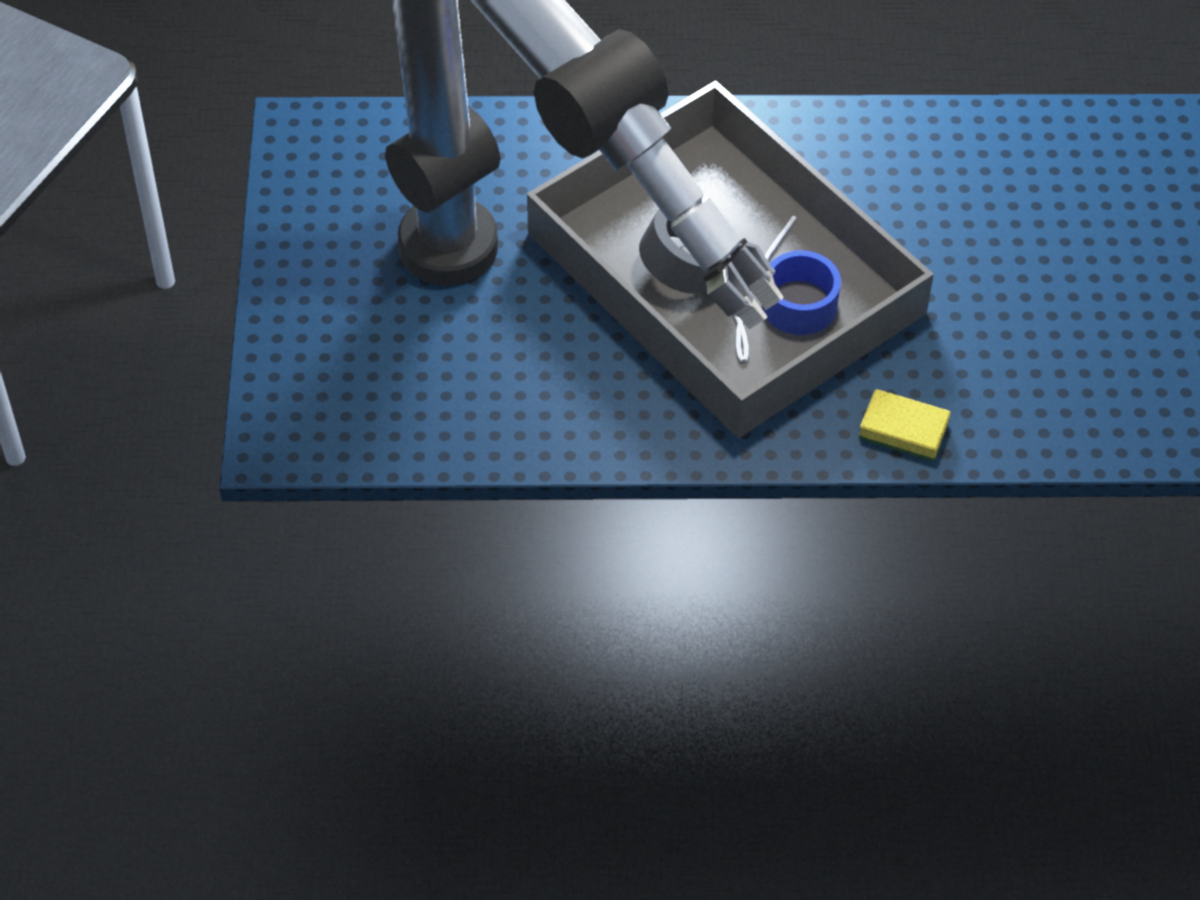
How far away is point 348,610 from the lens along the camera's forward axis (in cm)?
365.4

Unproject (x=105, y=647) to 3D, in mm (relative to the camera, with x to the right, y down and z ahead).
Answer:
(-684, 273, 3617)

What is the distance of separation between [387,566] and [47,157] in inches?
28.90

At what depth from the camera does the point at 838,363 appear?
3094 millimetres

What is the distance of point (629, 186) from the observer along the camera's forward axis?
3.275 metres

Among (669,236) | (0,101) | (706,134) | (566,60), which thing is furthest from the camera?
(0,101)

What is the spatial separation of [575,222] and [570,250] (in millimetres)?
93

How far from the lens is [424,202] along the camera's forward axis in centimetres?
306.7

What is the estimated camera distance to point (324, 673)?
11.793 ft

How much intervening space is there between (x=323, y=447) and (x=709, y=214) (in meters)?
0.628

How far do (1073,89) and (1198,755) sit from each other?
1227mm

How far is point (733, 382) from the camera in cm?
309.6

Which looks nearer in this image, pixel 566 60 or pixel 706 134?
pixel 566 60

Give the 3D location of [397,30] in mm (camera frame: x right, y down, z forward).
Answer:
(-225, -466, 2907)

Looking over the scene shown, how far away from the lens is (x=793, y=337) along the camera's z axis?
3136 millimetres

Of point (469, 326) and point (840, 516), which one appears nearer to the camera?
point (469, 326)

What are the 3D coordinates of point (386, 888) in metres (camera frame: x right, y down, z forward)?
(-0.278, 0.571, 3.406)

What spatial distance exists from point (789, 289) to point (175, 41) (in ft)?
5.004

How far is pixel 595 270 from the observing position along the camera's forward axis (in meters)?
3.128

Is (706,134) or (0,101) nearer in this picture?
(706,134)

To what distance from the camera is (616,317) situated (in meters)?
3.150

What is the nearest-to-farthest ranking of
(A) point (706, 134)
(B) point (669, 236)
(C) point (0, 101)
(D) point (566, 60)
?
1. (D) point (566, 60)
2. (B) point (669, 236)
3. (A) point (706, 134)
4. (C) point (0, 101)

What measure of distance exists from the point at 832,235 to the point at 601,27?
47.43 inches
